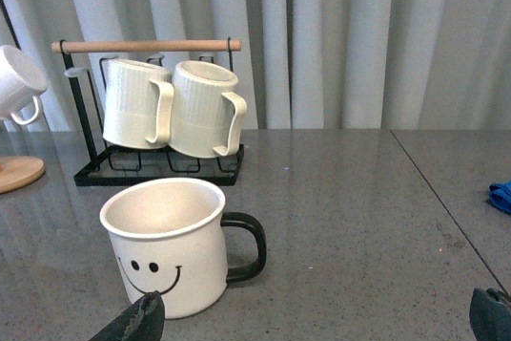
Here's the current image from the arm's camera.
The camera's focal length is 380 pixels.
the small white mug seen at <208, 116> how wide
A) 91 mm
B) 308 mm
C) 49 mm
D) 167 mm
A) 91 mm
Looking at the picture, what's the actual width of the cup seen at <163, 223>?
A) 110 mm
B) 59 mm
A) 110 mm
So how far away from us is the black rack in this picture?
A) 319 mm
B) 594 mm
B) 594 mm
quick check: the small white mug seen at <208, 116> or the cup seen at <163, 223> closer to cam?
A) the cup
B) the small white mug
A) the cup
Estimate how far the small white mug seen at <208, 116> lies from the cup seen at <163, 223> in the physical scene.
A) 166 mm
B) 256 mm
A) 166 mm
